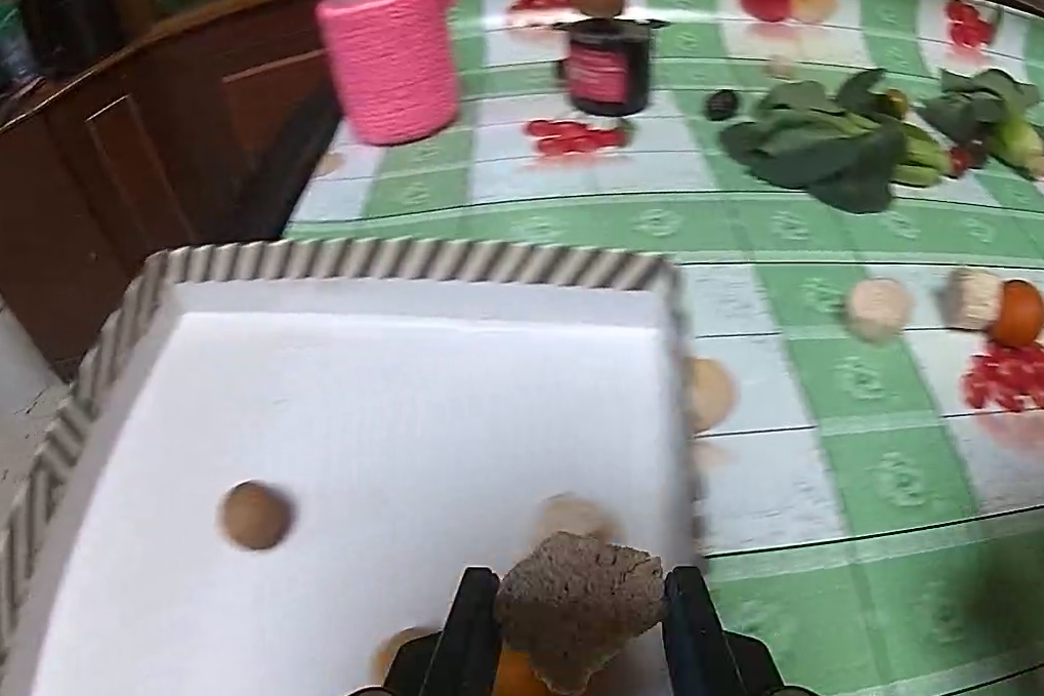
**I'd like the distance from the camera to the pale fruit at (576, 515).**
Around 17.5 cm.

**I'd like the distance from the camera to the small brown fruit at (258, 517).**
Around 17.8 cm.

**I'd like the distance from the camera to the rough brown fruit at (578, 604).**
Around 10.7 cm.

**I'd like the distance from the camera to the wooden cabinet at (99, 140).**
Around 89.5 cm.

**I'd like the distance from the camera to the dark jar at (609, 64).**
Around 34.6 cm.

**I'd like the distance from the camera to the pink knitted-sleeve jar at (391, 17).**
Around 29.4 cm.

